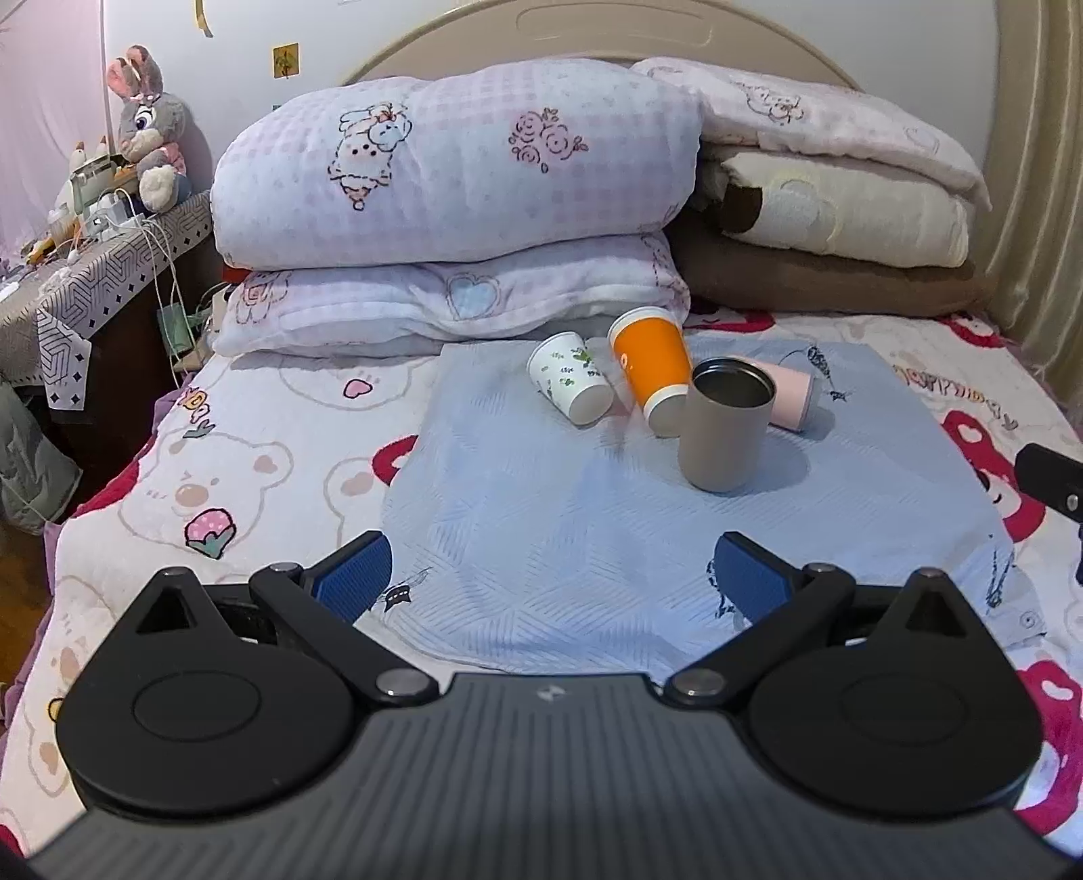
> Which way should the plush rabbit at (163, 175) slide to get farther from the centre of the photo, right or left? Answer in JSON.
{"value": "left"}
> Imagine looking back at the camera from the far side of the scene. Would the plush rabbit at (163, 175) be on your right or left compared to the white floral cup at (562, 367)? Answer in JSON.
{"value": "right"}
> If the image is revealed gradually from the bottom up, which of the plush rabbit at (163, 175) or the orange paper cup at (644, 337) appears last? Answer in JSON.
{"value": "the plush rabbit"}
